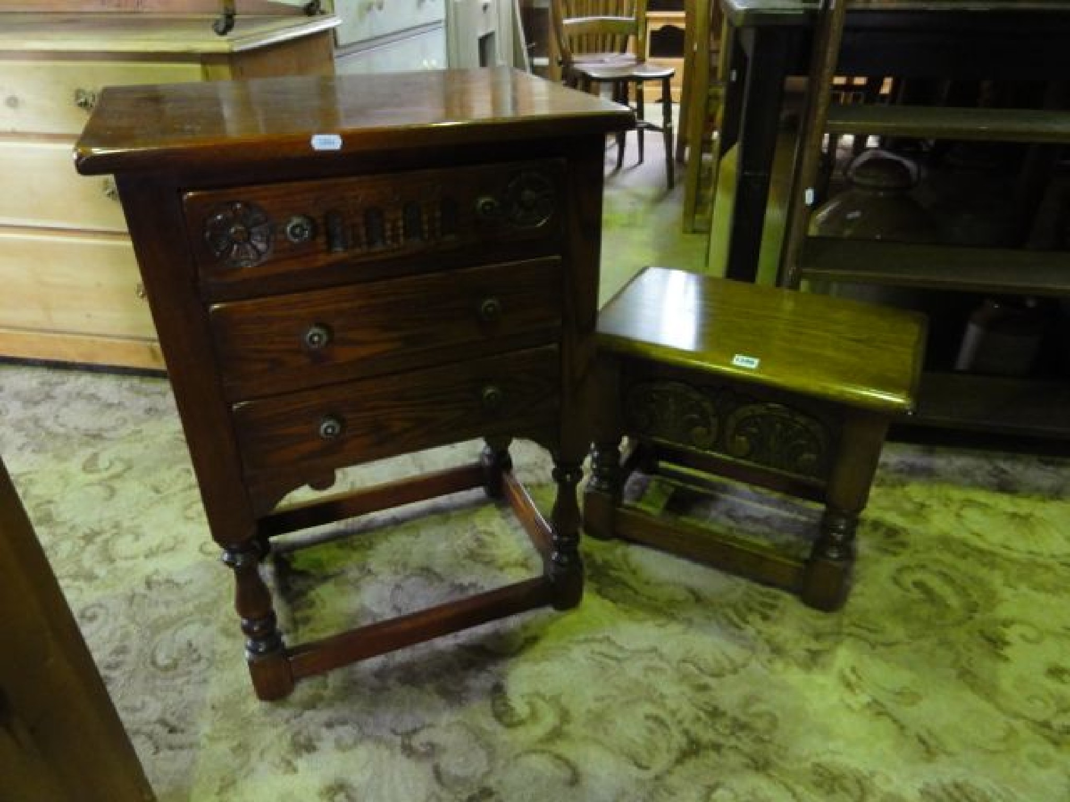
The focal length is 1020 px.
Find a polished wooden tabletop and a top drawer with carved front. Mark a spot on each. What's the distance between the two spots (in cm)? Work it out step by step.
Polished wooden tabletop: pixel (332, 119), depth ≈ 109.0 cm
Top drawer with carved front: pixel (367, 221), depth ≈ 111.7 cm
Gap in the image plane ≈ 11.0 cm
Depth gap = 111.7 − 109.0 = 2.7 cm
Straight-line distance = √(gap in the image plane² + depth gap²) = √(11.0² + 2.7²) = 11.3 cm
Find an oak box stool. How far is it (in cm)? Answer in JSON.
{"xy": [748, 412], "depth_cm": 146.1}
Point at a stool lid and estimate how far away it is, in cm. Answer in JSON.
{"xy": [768, 338], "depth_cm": 148.4}
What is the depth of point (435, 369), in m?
1.230
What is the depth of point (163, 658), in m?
1.458
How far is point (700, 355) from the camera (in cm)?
143.4
